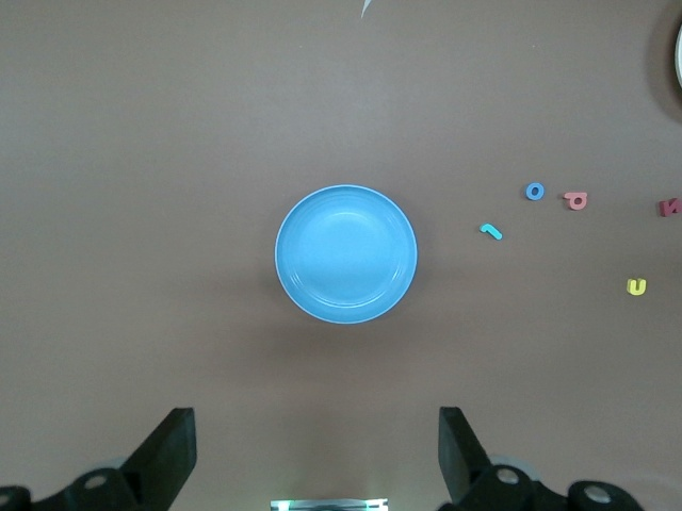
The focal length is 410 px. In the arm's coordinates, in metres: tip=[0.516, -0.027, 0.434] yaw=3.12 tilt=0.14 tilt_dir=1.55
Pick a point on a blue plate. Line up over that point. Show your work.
Blue plate: at (346, 244)
Spot straight below the gripper: (336, 234)
Error right in the picture ≈ 0.014 m
Error up in the picture ≈ -0.015 m
Picture right, in the arm's axes = (cos(yaw), sin(yaw)) = (cos(3.12), sin(3.12)) = (-1.000, 0.022)
Picture up, in the arm's axes = (-sin(yaw), cos(yaw)) = (-0.022, -1.000)
Move = error right * picture right + error up * picture up = 0.014 * (-1.000, 0.022) + (-0.015) * (-0.022, -1.000) = (-0.014, 0.015) m
Goal = tip + move = (0.516, -0.027) + (-0.014, 0.015) = (0.502, -0.012) m
Length of the move = sqrt((-0.014)^2 + 0.015^2) = 0.021 m
Lined up to begin with (within 0.02 m)? 0.021 >= 0.02, so no
